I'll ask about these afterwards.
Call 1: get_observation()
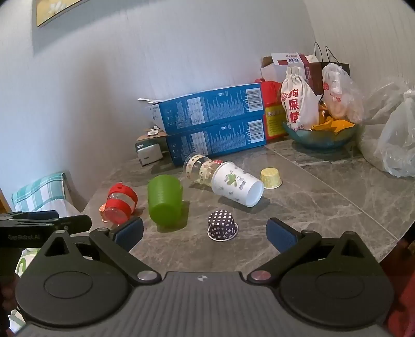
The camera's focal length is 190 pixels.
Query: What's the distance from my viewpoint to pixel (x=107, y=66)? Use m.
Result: From the viewpoint of this photo, pixel (x=107, y=66) is 0.630 meters away.
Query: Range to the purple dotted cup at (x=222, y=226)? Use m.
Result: The distance between the lens and the purple dotted cup at (x=222, y=226) is 0.277 meters.
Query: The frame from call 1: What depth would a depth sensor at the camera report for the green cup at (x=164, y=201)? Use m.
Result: The camera is separated from the green cup at (x=164, y=201) by 0.319 meters.
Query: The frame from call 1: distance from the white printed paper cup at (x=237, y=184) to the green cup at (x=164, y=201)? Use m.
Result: The vector from the white printed paper cup at (x=237, y=184) to the green cup at (x=164, y=201) has a length of 0.126 meters.
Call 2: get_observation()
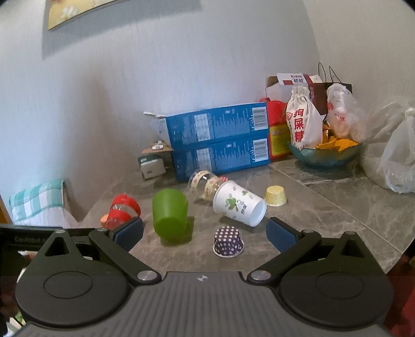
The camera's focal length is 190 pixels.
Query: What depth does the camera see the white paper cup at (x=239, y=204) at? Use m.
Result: Along the camera's viewing axis, the white paper cup at (x=239, y=204) is 0.308 meters out.
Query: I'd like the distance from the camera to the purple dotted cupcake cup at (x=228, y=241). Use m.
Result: The estimated depth of the purple dotted cupcake cup at (x=228, y=241) from the camera is 0.264 meters.
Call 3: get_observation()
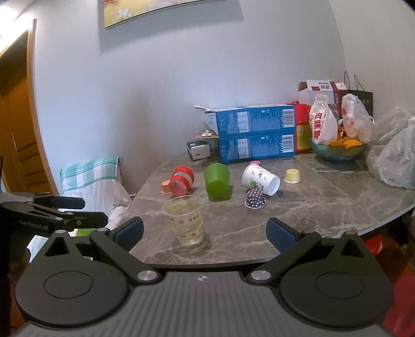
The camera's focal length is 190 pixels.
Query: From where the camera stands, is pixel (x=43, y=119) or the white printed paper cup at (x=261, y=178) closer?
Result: When pixel (x=43, y=119) and the white printed paper cup at (x=261, y=178) are compared by distance to the camera, the closer is the white printed paper cup at (x=261, y=178).
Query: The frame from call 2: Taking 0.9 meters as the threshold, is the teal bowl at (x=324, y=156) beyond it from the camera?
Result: no
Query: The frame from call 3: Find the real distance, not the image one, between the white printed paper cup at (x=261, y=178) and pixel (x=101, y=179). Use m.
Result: distance from the white printed paper cup at (x=261, y=178) to pixel (x=101, y=179) is roughly 0.824 meters
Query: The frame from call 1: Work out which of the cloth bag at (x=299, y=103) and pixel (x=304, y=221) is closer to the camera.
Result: Comparing the cloth bag at (x=299, y=103) with pixel (x=304, y=221), the nearer to the camera is pixel (x=304, y=221).
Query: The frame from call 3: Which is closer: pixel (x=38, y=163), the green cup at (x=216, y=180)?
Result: In the depth comparison of pixel (x=38, y=163) and the green cup at (x=216, y=180), the closer one is the green cup at (x=216, y=180).
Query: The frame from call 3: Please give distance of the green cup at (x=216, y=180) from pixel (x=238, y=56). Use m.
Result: The Euclidean distance from the green cup at (x=216, y=180) to pixel (x=238, y=56) measures 0.703 meters.
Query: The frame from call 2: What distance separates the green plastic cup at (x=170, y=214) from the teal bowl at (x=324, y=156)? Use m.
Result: The direct distance between the green plastic cup at (x=170, y=214) and the teal bowl at (x=324, y=156) works out to 0.394 meters.
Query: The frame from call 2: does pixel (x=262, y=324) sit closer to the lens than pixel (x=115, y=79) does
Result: yes
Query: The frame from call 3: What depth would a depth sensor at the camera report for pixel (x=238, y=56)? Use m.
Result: Relative to the camera, pixel (x=238, y=56) sits at a depth of 0.820 meters.
